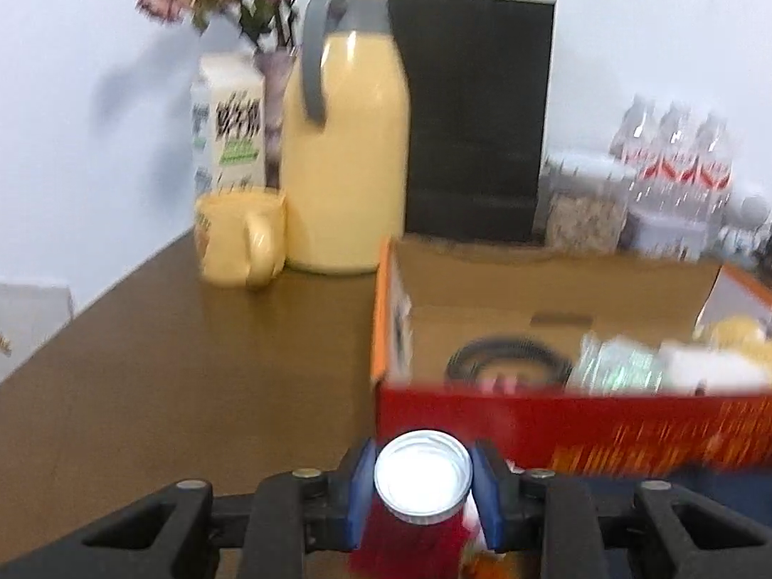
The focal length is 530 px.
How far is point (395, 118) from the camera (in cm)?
53.1
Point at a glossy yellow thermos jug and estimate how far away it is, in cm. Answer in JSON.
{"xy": [348, 92], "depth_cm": 48.9}
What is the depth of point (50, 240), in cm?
82.1
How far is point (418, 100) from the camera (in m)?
0.631
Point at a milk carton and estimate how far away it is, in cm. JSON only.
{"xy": [229, 157], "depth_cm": 58.8}
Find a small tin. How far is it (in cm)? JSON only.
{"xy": [422, 474], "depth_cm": 13.0}
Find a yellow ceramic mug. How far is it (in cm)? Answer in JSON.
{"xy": [241, 227], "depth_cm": 48.5}
